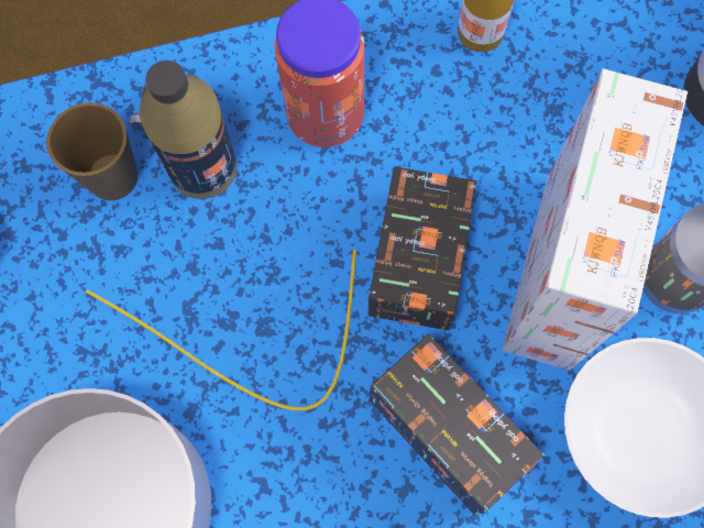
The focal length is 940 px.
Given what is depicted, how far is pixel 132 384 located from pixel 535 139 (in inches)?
16.87

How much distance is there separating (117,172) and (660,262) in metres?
0.464

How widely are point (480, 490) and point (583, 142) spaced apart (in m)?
0.270

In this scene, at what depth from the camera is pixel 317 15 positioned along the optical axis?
0.749 meters

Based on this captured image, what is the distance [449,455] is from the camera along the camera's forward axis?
2.354ft

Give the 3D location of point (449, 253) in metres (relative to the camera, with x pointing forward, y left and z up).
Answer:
(0.781, -0.081, 0.009)

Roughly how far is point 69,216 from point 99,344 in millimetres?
125

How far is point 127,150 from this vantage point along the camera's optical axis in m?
0.797

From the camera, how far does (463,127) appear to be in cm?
88.2

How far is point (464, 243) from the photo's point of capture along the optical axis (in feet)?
2.570

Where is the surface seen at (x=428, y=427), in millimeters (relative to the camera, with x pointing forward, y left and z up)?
(724, -59, -126)

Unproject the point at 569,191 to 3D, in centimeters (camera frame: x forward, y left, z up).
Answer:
(64.8, -15.0, 5.0)

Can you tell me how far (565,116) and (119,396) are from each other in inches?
18.87

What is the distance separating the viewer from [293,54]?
74.0cm

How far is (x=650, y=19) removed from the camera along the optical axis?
0.913m

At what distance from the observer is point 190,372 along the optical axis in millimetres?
818

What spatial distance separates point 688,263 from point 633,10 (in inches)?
12.15

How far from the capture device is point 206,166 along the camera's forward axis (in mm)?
799
